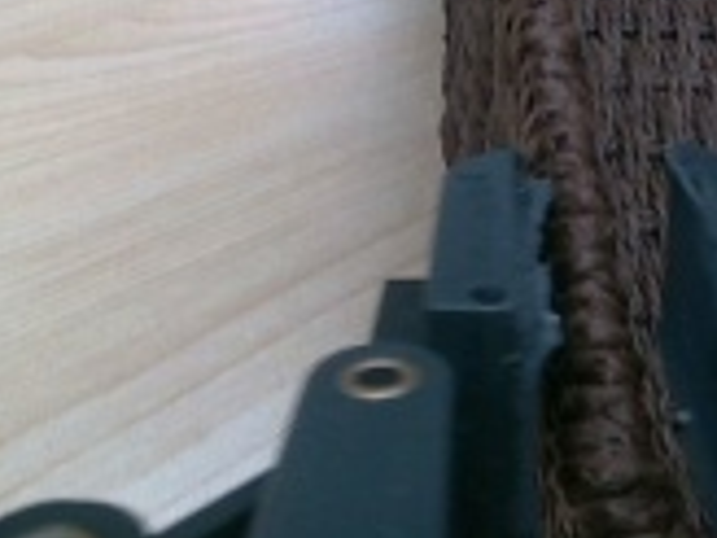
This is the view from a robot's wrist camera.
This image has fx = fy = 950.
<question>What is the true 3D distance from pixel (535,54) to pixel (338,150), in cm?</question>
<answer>13.6</answer>
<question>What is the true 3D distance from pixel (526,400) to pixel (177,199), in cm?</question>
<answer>18.2</answer>
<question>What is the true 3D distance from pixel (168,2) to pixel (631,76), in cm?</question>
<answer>13.8</answer>
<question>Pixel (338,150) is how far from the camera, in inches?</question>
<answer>10.1</answer>
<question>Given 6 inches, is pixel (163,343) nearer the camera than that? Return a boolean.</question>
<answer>False</answer>
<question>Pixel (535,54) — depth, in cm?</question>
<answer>12.2</answer>
